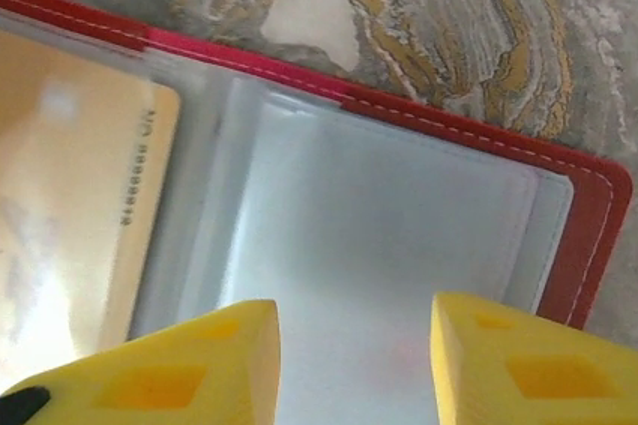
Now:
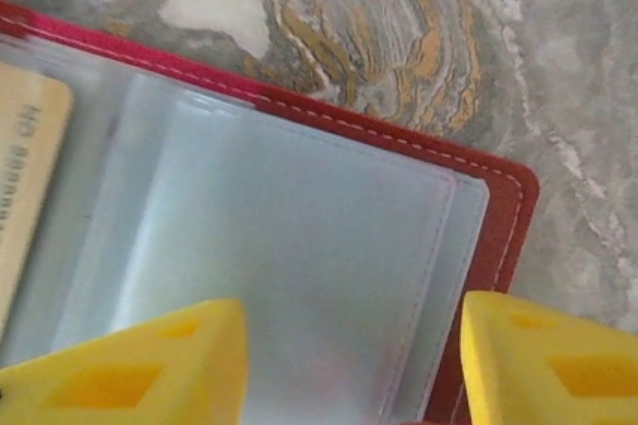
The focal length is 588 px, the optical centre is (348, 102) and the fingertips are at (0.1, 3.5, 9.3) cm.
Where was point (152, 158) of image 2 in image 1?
[248, 152]
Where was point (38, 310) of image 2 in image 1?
[165, 278]
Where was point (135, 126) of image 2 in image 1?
[236, 124]
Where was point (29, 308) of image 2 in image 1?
[158, 277]
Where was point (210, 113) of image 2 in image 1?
[301, 113]
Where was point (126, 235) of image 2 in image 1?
[231, 218]
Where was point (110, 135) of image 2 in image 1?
[216, 132]
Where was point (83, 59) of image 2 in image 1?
[190, 66]
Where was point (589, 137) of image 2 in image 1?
out of view
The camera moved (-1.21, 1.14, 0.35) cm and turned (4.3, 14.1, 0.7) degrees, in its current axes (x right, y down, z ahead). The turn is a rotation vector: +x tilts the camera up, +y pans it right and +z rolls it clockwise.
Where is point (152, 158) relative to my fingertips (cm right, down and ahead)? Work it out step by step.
Match in image 1: (248, 152)
Lens distortion: small
With the camera's turn undone = (248, 152) rotated by (-4.3, -14.1, -0.7) degrees = (88, 205)
Parallax in x = 88 − 152 = -64 px
Pixels from centre = 88 − 348 = -260 px
Depth = (focal length × move right − pixels from centre × move ahead) ÷ parallax = (588 × (-1.21) − (-260) × 0.35) ÷ (-64) = (-711.48 − (-91)) ÷ (-64) = -620.48 ÷ (-64) = 9.7 cm
Right of the camera = (x − centre x) × depth ÷ focal length = (152 − 348) × 9.7 ÷ 588 = -3.2 cm
Down from the camera = (y − centre y) × depth ÷ focal length = (158 − 102) × 9.7 ÷ 588 = 0.9 cm
From the fingertips = (right, down, depth) − fingertips = (-3.2, 0.9, 9.7) − (0.1, 3.5, 9.3) = (-3.3, -2.6, 0.4) cm
Between the fingers? no
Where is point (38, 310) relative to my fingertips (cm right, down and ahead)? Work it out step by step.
Match in image 1: (165, 278)
Lens distortion: small
With the camera's turn undone = (165, 278) rotated by (-4.3, -14.1, -0.7) degrees = (-16, 356)
Parallax in x = -16 − 38 = -54 px
Pixels from centre = -16 − 348 = -364 px
Depth = (focal length × move right − pixels from centre × move ahead) ÷ parallax = (588 × (-1.21) − (-364) × 0.35) ÷ (-54) = (-711.48 − (-127.4)) ÷ (-54) = -584.08 ÷ (-54) = 10.8 cm
Right of the camera = (x − centre x) × depth ÷ focal length = (38 − 348) × 10.8 ÷ 588 = -5.7 cm
Down from the camera = (y − centre y) × depth ÷ focal length = (310 − 102) × 10.8 ÷ 588 = 3.8 cm
From the fingertips = (right, down, depth) − fingertips = (-5.7, 3.8, 10.8) − (0.1, 3.5, 9.3) = (-5.8, 0.3, 1.5) cm
Between the fingers? no
